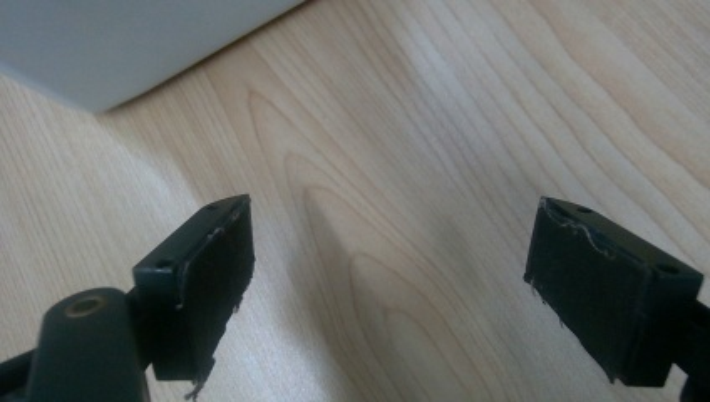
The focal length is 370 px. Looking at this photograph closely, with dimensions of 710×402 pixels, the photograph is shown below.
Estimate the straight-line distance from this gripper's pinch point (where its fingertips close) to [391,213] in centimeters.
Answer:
1.8

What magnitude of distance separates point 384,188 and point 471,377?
0.07 meters

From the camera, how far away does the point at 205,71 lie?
0.15 metres

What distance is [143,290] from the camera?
0.204 feet

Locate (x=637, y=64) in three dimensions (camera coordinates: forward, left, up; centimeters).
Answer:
(13.6, -10.7, 5.1)

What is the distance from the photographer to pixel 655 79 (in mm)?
135

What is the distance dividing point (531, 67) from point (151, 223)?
0.15 meters

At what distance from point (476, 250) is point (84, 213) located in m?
0.14

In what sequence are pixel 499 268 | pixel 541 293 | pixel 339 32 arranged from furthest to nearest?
pixel 339 32, pixel 499 268, pixel 541 293

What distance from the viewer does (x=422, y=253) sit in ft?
0.41

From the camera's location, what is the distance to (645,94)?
0.439ft

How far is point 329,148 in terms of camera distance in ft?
0.45

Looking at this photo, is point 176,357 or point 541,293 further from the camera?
point 541,293

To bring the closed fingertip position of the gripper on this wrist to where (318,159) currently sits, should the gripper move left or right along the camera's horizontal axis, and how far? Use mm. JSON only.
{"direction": "left", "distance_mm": 22}

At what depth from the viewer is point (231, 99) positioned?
0.14m

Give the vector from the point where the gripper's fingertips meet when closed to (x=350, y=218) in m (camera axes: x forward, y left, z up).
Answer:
(0.018, 0.010, 0.000)

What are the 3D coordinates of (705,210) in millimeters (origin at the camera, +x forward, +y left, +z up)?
(123, -120, -3)

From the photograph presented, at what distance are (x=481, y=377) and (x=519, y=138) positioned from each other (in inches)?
3.31

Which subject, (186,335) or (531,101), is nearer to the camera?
(186,335)

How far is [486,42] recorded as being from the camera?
5.61 inches

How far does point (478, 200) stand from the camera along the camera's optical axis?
129mm

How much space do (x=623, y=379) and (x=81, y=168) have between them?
18.0cm

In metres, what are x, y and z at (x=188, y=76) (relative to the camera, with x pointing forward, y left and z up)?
(0.147, 0.067, 0.051)

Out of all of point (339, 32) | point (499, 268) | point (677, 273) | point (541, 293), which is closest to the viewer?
point (677, 273)

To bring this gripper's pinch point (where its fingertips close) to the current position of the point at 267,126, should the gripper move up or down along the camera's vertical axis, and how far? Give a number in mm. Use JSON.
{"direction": "up", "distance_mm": 35}

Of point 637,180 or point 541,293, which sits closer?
point 541,293

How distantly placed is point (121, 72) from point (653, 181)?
191 mm
